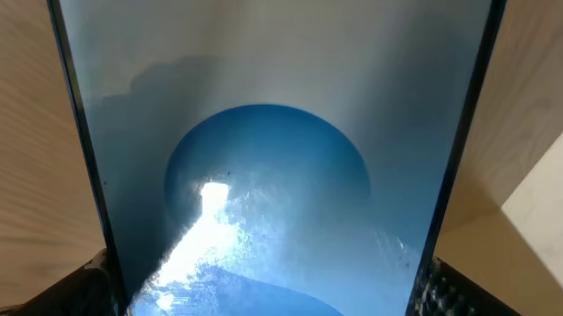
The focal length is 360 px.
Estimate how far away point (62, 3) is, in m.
0.063
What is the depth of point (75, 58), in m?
0.067
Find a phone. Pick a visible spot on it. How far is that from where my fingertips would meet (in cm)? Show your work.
Where the fingertips would meet: pixel (267, 276), depth ≈ 9.5 cm
Phone: pixel (274, 68), depth ≈ 6.7 cm
Forward = object depth - fingertip depth = 6.7 - 9.5 = -2.8 cm
Right of the fingertips ≈ 0.2 cm
Down from the fingertips ≈ -4.9 cm
Total distance = sqrt(forward^2 + right^2 + down^2) = sqrt((-2.8)^2 + 0.2^2 + (-4.9)^2) = 5.6 cm
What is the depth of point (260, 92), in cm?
6.9
